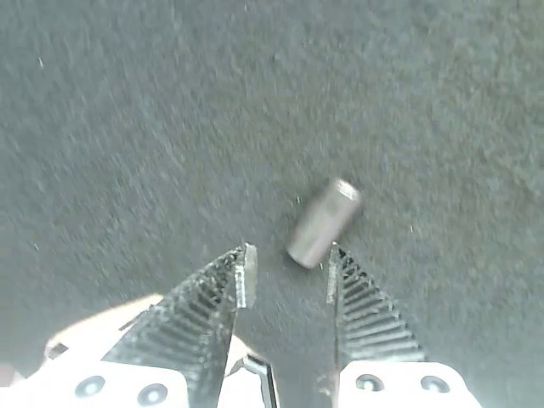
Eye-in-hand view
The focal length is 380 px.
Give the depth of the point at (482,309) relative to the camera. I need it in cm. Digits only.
16
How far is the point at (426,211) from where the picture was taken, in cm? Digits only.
16
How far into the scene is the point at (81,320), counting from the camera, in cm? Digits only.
23
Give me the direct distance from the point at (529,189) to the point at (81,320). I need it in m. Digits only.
0.24
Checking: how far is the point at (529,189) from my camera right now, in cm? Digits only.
15
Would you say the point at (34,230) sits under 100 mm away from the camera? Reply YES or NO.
NO
